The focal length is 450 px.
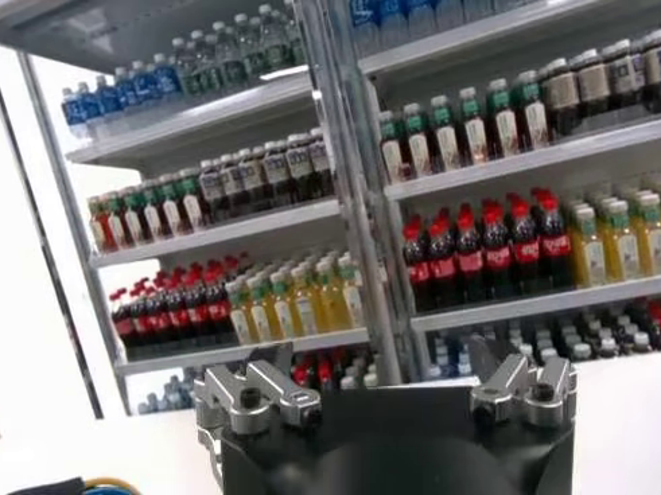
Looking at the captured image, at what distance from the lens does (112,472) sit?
64.8 centimetres

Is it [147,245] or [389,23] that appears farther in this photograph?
[147,245]

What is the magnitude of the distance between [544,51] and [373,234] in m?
0.780

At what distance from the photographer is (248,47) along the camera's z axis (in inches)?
51.08

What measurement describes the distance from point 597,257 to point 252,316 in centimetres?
94.4

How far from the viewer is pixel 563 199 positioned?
1.270 metres

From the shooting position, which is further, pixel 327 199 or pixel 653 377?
pixel 327 199

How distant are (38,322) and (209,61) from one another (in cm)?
190.3

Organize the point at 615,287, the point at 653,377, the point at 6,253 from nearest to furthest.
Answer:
the point at 653,377 < the point at 615,287 < the point at 6,253

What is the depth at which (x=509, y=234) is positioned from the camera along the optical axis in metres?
1.109

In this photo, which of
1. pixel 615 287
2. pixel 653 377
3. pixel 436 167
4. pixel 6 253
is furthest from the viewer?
pixel 6 253

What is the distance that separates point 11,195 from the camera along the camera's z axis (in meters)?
2.416

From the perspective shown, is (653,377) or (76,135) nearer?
(653,377)

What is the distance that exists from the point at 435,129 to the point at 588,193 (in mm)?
475

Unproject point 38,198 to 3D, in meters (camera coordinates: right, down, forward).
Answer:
(-1.448, -0.244, 2.353)

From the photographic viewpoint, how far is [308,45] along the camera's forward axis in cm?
105.5

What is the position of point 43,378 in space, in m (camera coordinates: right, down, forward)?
(-1.550, 0.714, 2.549)

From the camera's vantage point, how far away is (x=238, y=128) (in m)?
1.575

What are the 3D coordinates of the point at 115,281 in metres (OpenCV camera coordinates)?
(-1.055, 0.170, 2.294)

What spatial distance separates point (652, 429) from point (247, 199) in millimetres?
1132

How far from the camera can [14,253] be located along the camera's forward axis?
247.0 cm

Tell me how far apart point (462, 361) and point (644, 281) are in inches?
19.32

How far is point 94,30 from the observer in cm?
155.5
